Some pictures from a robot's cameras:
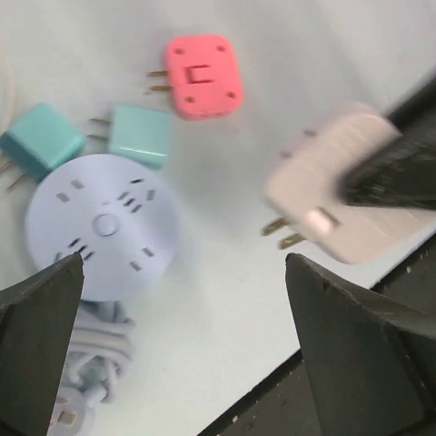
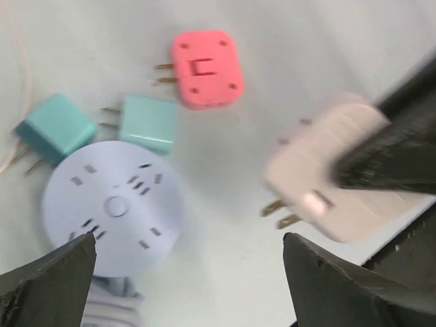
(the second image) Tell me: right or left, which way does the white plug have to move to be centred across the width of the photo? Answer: left
